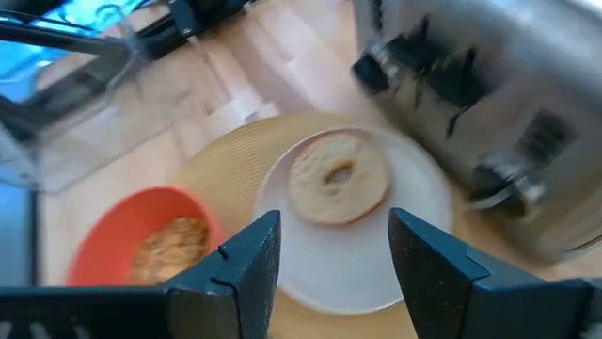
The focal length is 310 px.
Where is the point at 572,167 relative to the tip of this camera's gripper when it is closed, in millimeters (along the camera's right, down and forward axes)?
(131, -20, 52)

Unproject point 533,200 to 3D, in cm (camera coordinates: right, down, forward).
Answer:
(14.8, 1.9, 19.8)

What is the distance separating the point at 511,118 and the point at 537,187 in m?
0.052

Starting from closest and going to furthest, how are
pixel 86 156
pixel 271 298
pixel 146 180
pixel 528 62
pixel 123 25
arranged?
pixel 271 298, pixel 528 62, pixel 146 180, pixel 86 156, pixel 123 25

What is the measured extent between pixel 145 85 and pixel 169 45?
83 mm

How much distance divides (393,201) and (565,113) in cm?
17.1

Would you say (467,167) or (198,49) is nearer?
(467,167)

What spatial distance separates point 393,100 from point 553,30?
0.179 metres

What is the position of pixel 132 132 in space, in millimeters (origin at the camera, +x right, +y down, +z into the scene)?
(-267, -58, 460)

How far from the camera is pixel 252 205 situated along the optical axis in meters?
0.347

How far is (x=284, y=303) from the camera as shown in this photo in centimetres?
29.0

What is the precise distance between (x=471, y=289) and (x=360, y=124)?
1.035 feet

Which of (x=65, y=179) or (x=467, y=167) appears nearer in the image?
(x=467, y=167)

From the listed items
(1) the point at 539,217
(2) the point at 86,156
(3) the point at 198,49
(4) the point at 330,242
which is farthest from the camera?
(3) the point at 198,49

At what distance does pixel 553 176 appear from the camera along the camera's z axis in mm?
176

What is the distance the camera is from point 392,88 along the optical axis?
0.969 feet

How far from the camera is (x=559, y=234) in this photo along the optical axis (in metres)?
0.209

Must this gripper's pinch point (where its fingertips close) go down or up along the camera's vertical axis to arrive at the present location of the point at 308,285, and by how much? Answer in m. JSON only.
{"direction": "down", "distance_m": 0.087}

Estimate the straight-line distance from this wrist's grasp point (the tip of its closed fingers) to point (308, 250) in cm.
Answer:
19.8

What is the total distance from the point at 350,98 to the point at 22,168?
501 mm

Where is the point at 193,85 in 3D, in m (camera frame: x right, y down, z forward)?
(-0.179, -0.133, 0.476)

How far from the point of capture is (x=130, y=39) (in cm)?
52.3

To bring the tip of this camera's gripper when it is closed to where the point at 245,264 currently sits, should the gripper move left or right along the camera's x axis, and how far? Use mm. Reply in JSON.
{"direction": "left", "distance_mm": 24}

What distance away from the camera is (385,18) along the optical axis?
0.240m

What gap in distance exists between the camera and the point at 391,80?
0.284m

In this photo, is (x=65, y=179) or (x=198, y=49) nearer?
(x=65, y=179)

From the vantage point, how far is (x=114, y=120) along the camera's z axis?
48.4cm
